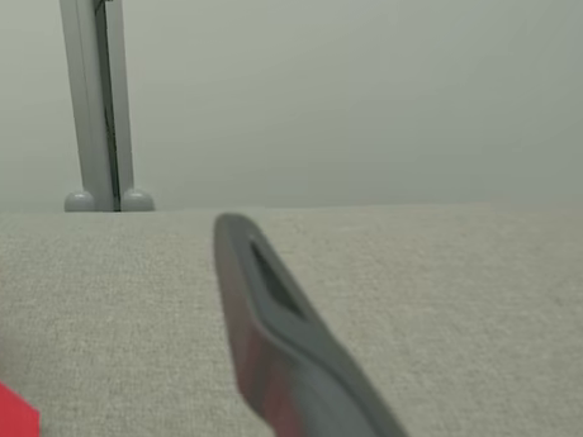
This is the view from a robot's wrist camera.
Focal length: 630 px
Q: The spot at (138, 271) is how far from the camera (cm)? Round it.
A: 36 cm
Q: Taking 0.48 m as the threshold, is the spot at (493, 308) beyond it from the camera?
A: no
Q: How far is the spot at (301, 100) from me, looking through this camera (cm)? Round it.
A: 70 cm
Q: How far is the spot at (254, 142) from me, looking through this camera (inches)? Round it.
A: 28 in
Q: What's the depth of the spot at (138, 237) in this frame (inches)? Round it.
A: 16 in
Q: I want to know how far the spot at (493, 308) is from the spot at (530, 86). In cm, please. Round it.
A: 43 cm
